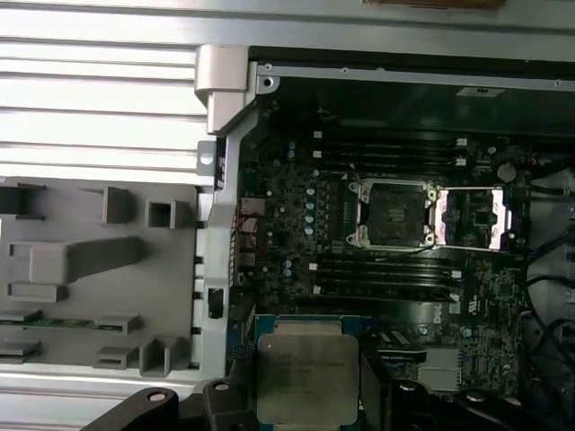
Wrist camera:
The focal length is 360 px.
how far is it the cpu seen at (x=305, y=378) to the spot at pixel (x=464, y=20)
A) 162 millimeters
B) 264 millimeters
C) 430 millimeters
C
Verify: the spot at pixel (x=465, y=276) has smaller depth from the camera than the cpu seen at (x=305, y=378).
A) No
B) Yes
A
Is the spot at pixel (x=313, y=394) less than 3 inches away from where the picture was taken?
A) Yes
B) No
B
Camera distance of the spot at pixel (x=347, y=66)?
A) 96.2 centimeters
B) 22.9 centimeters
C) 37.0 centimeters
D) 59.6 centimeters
B
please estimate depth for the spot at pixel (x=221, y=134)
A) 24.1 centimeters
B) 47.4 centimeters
A
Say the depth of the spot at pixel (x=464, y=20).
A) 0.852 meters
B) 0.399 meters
B
